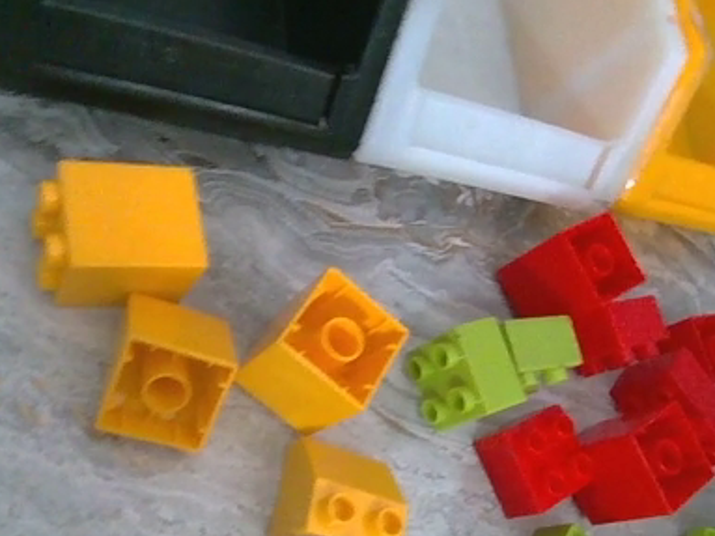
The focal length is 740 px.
Would you need to subtract from the white bin at (547,60)'s x-coordinate to reach the centre's x?

Yes.

To remove the part of the white bin at (547,60) from the shot by discarding one half, right or left, which half goes?

Right.

After the wrist spins the camera 360 degrees about its viewing axis, where does the black bin at (245,23) appear, left or right?

Left.

